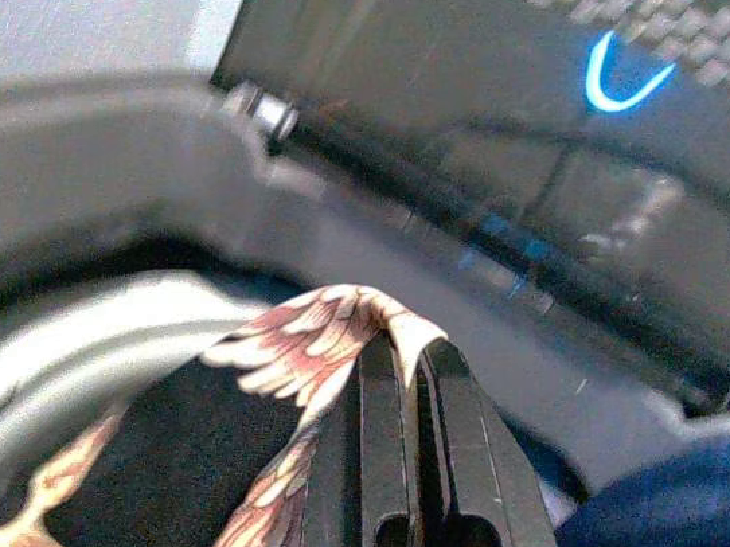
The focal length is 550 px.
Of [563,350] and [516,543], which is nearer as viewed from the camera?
[516,543]

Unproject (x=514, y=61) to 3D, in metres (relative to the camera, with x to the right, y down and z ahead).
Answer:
(0.088, -0.126, 0.326)

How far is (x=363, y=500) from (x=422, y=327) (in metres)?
0.039

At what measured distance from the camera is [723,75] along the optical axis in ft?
0.945

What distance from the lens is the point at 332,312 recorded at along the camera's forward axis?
0.125 metres

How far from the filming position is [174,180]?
0.966 ft

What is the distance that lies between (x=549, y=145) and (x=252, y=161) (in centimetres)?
18.0

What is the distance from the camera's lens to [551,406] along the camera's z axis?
1.162 ft

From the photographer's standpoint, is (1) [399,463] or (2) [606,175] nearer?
(1) [399,463]

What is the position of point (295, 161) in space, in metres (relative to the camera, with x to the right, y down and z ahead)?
(-0.045, -0.071, 0.346)

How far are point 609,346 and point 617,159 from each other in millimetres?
109

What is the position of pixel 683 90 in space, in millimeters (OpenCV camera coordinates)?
(169, -97, 297)

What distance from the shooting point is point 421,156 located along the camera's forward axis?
36.1 centimetres

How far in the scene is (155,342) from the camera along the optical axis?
0.347 m

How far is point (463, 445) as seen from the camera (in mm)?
76

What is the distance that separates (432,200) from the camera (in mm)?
353

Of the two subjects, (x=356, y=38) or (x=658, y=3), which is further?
(x=356, y=38)

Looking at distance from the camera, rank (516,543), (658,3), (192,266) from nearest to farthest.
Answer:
(516,543) → (658,3) → (192,266)

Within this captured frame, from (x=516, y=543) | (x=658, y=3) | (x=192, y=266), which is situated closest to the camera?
(x=516, y=543)

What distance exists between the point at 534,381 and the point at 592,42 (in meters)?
0.203

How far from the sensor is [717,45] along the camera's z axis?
0.936 ft

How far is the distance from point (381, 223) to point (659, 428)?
0.677 ft

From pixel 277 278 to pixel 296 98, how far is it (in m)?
0.126
